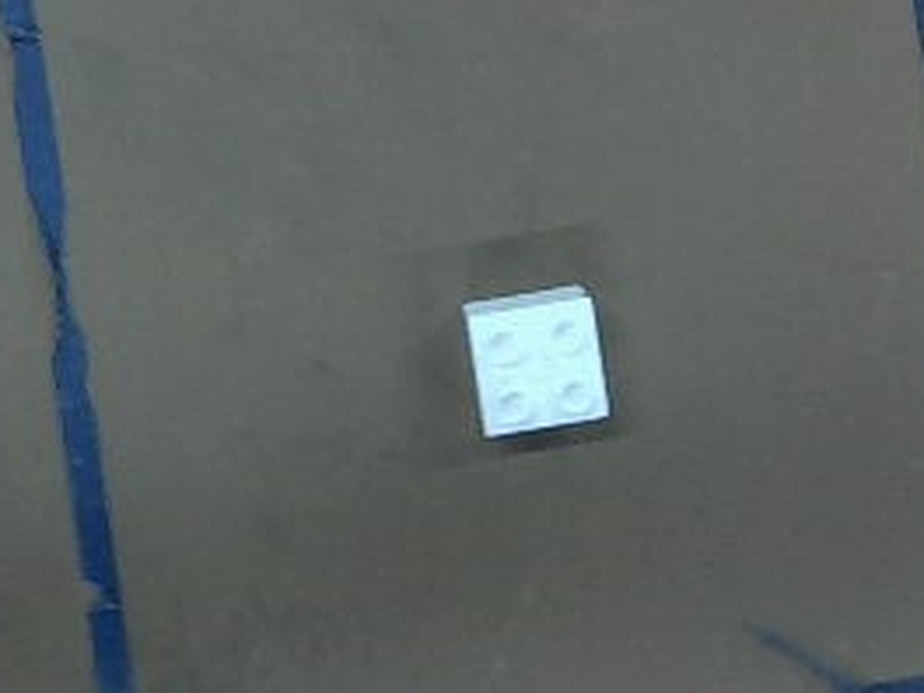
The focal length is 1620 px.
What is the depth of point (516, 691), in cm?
43.8
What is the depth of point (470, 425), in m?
0.433
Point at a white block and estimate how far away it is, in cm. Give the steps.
Location: (540, 379)
Edges: (526, 296), (547, 424)
Size in the image = sqrt((547 - 526)^2 + (424 - 296)^2) = 130 px
Physical size ≈ 3.3 cm
Distance from the camera = focal length * physical size / size in the image = 1620 * 3.3 / 130 = 41.1 cm
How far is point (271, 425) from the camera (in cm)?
43.2
